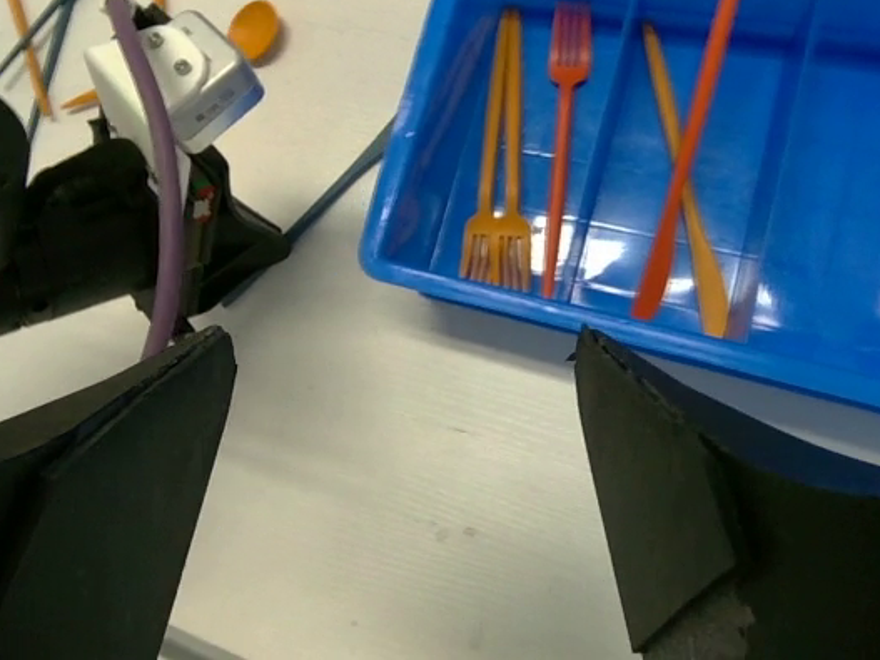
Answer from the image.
The range from the camera to the blue tray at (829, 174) is 13.1 inches.
Measured left/right from the fingertips, the orange fork at (570, 45) sits 3.3 inches to the right.
The axial distance from the jaws to the orange fork at (570, 45) is 10.0 inches.
Measured sideways from the fingers, the position of the orange spoon at (658, 266) is 4.8 inches to the right.
